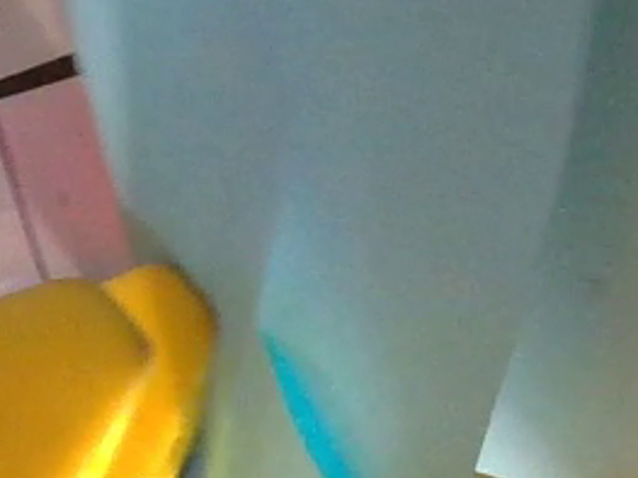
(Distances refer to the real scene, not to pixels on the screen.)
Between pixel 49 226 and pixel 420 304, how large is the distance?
0.126 meters

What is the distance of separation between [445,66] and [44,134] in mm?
121

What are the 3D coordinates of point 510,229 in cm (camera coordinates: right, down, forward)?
(1.7, -0.1, 8.7)

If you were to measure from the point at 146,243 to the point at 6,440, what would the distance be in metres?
0.060

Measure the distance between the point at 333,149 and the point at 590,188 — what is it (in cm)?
3.1

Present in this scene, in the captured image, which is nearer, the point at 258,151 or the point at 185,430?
the point at 258,151

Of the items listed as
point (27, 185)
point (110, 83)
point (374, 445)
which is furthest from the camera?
point (27, 185)

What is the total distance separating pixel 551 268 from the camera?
3.52 inches

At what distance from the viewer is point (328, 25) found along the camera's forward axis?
97mm

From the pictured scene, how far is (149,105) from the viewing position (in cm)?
13.9

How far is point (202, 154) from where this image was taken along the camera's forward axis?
13.1 cm

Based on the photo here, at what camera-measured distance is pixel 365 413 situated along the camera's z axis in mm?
109

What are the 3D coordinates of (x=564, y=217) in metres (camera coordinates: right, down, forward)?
(0.022, -0.002, 0.086)

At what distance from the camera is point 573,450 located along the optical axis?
3.78 inches

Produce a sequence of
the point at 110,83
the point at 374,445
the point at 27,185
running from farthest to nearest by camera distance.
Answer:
1. the point at 27,185
2. the point at 110,83
3. the point at 374,445

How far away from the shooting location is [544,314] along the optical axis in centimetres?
9.2

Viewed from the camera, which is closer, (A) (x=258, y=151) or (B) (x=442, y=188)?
(B) (x=442, y=188)

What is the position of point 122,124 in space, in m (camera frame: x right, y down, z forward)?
(-0.031, -0.018, 0.148)

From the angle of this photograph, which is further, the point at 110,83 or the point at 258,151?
the point at 110,83

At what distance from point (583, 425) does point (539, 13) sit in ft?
0.132

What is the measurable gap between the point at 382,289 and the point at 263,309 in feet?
0.091

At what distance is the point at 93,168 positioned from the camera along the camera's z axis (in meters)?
0.173

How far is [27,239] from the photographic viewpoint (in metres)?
0.221
